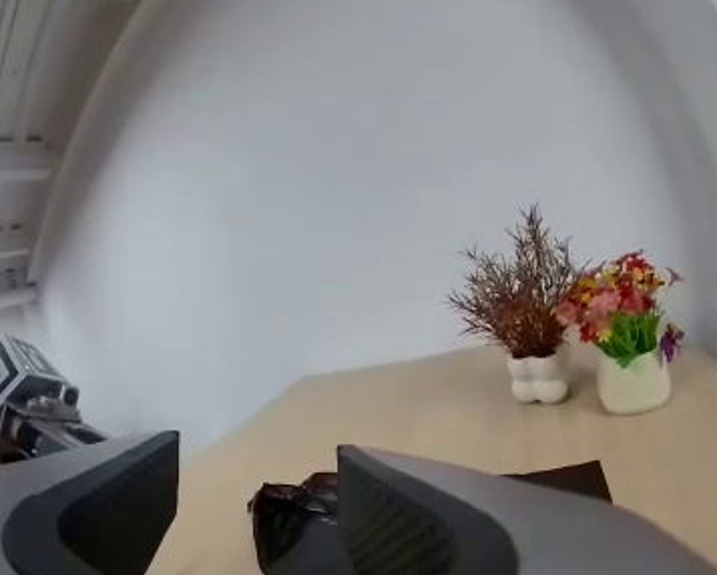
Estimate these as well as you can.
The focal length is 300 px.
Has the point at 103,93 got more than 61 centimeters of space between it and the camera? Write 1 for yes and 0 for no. 1
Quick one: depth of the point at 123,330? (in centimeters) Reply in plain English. The estimated depth of the point at 123,330 from the camera is 156.5 centimeters.
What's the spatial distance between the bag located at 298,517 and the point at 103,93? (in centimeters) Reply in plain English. The direct distance between the bag located at 298,517 and the point at 103,93 works out to 217.6 centimeters.
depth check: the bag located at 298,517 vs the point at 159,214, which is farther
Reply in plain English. Of the two, the bag located at 298,517 and the point at 159,214, the farther is the point at 159,214.
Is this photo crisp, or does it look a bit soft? It looks a bit soft, with fine details somewhat blurred.
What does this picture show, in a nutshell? It shows a gripper's view of a pale tabletop with two potted plants against a plain wall.
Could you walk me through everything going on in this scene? Two gripper jaws in grey and black reach in from the bottom over a light wood-coloured table, with something black and shiny partly hidden behind them. On the right stand two white pots, one with a brownish-red twiggy plant and the other with colourful flowers. A plain pale wall curves behind the table, and part of some mechanical equipment shows at the left edge.
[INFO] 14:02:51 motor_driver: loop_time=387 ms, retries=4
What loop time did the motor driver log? 387 ms
